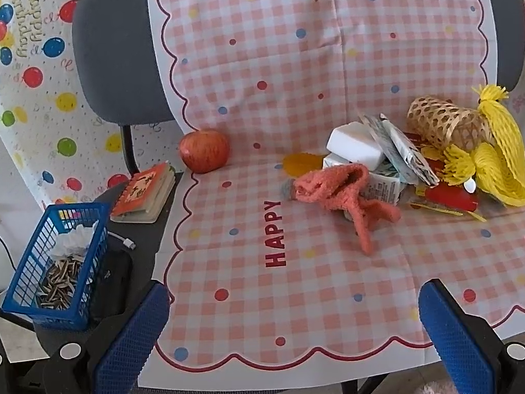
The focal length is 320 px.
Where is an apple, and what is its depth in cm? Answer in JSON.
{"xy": [205, 148], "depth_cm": 47.5}
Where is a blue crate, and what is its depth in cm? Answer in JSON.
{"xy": [62, 218], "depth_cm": 34.7}
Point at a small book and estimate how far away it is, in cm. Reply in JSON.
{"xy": [142, 199], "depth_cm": 40.5}
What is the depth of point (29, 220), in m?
0.638
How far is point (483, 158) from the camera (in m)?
0.364
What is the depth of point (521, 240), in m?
0.336
